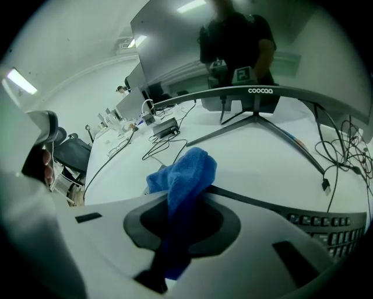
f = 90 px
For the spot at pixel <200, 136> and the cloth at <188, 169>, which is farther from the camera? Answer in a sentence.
My answer is the spot at pixel <200, 136>.
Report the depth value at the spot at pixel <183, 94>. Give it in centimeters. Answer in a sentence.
It's about 20.5 centimetres away.
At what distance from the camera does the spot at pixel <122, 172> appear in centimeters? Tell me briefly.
24.6 centimetres or so.
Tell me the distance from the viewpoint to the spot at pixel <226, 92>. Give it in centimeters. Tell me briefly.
About 14.8 centimetres.
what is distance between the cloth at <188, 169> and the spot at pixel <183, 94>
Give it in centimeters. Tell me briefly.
Close to 19.3 centimetres.
